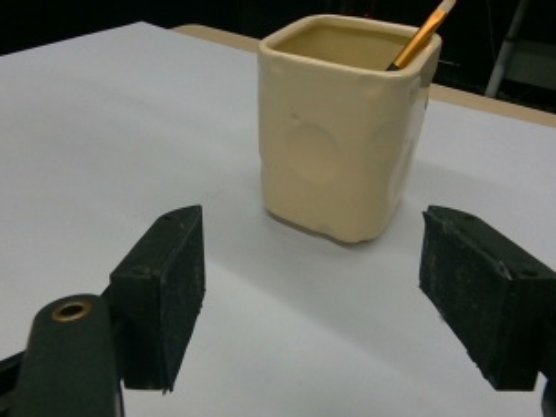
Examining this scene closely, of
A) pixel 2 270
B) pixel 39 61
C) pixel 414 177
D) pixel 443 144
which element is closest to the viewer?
pixel 2 270

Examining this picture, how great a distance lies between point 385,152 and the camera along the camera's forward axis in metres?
0.194

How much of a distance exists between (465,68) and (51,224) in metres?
1.841

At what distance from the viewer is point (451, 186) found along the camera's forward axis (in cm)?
28.9

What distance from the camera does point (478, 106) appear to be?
448 mm

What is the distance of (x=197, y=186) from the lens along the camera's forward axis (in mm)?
288

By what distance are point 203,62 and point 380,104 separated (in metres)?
0.361

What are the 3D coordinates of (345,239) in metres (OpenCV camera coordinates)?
(0.040, 0.018, 0.233)

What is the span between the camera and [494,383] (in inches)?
2.87

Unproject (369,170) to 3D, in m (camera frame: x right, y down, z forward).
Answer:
(0.046, -0.019, 0.199)

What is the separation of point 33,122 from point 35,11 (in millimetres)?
692

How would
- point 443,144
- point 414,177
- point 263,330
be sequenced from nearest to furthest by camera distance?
point 263,330
point 414,177
point 443,144

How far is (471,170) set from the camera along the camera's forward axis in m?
0.305

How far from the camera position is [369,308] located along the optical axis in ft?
0.678

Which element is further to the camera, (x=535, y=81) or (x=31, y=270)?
(x=535, y=81)

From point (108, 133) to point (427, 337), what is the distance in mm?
300

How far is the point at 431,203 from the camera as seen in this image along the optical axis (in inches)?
10.83

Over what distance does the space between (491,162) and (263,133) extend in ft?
0.660

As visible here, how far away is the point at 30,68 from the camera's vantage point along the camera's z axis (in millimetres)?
466

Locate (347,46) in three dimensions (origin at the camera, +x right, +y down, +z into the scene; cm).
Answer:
(4.3, -10.0, 24.3)

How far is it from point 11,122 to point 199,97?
0.173m

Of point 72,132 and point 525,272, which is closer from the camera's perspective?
point 525,272

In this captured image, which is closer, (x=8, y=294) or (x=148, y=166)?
(x=8, y=294)
